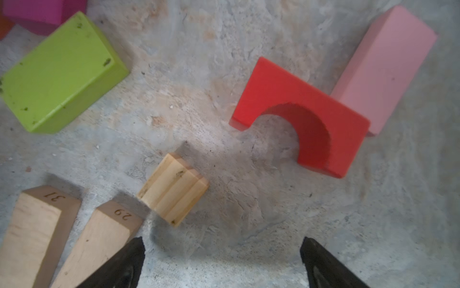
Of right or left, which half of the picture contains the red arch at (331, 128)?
right
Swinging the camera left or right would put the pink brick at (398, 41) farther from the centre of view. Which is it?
left
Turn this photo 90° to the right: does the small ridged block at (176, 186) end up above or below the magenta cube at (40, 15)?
below
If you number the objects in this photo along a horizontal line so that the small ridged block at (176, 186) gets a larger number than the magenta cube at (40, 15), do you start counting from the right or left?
left
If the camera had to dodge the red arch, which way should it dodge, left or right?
left
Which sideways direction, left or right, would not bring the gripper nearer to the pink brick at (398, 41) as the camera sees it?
left
